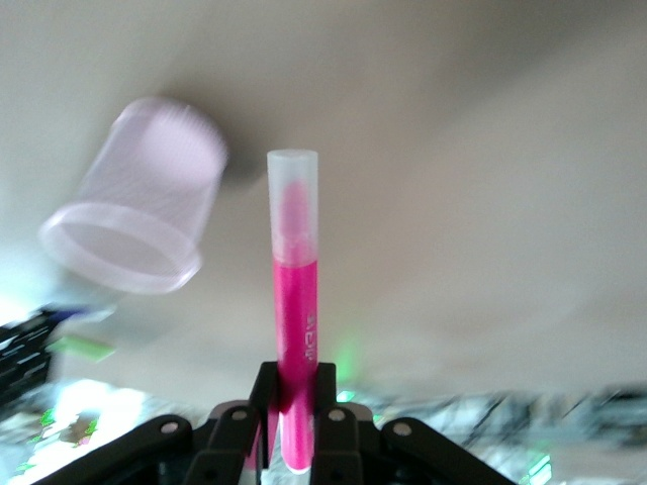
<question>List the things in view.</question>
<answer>A pink marker, a pale mesh cup, black gripper fingers, a broad pale surface and a blurry background.</answer>
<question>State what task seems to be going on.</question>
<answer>The gripper is holding a marker, possibly to put it in the cup.</answer>
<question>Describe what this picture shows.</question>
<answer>A black gripper holds a bright pink marker with a translucent cap in front of a broad pale surface, with a whitish mesh cup to the left and a blurry, brightly lit background along the bottom.</answer>
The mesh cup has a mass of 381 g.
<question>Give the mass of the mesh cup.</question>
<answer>The mesh cup has a mass of 381 g.</answer>
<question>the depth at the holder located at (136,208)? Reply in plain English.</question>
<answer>About 8.3 inches from the camera.</answer>
